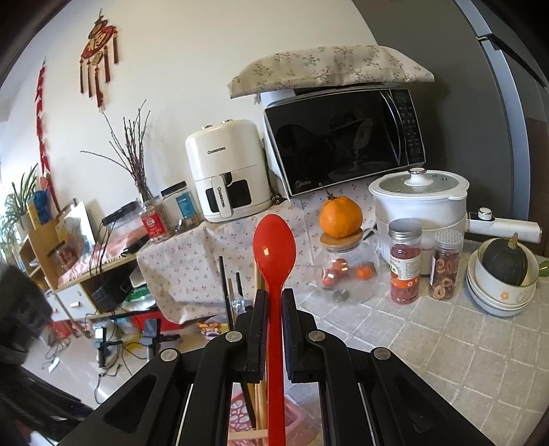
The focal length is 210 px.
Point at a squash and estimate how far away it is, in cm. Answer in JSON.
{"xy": [340, 212], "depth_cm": 34.2}
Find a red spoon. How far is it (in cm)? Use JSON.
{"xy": [273, 237], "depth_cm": 12.9}
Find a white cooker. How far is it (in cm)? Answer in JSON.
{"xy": [433, 197], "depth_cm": 27.6}
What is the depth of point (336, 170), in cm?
52.8
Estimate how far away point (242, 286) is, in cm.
64.9
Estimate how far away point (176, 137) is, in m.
0.743
